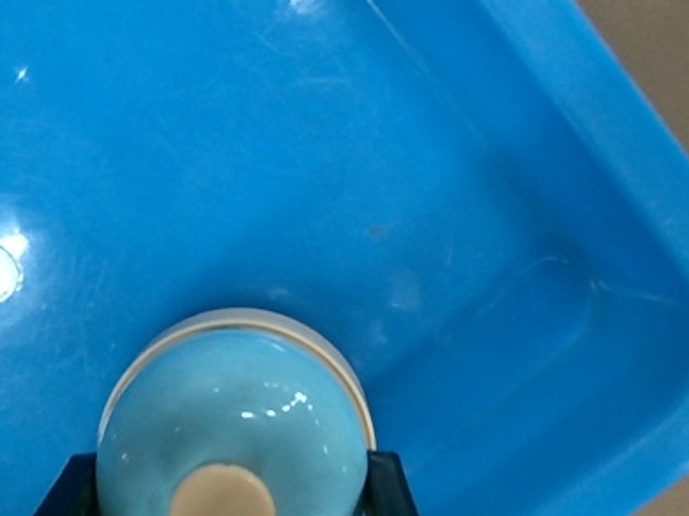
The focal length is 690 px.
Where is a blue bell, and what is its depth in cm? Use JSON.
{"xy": [232, 462], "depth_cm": 13.1}
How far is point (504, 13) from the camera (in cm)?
13.3
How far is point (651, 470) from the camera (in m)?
0.146
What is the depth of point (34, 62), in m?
0.163
